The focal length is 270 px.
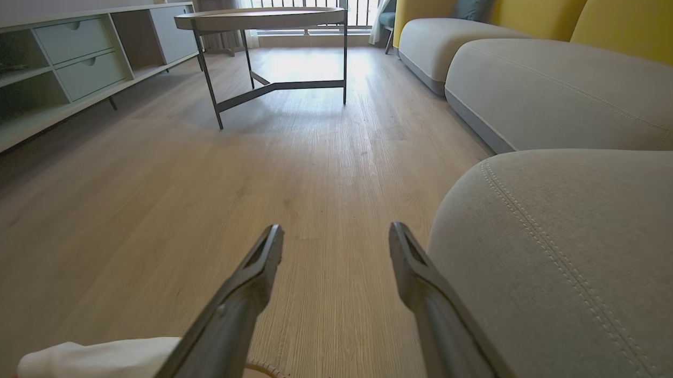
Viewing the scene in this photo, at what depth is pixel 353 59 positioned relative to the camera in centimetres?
238.3

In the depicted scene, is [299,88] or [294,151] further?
[299,88]

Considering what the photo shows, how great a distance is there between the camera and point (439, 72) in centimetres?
145.4

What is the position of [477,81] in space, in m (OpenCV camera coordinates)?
(0.557, -0.425, 1.043)

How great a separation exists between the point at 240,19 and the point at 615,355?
4.004 ft

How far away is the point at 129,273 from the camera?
0.614 metres

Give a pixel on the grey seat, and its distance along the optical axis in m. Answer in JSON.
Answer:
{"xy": [555, 264], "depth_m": 0.219}

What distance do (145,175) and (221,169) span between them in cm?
28.2

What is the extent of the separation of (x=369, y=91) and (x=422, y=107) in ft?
1.300

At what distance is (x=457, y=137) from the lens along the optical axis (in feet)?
3.678

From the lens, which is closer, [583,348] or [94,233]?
[583,348]

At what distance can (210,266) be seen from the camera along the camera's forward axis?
0.627 m

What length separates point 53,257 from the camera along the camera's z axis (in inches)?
25.82

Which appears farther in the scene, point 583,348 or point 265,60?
point 265,60

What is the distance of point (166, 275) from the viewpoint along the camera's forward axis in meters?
0.611

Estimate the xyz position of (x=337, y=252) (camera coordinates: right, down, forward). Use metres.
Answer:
(0.002, 0.157, 0.648)

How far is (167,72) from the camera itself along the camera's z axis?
2.238 metres

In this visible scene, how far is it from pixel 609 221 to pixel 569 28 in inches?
63.18
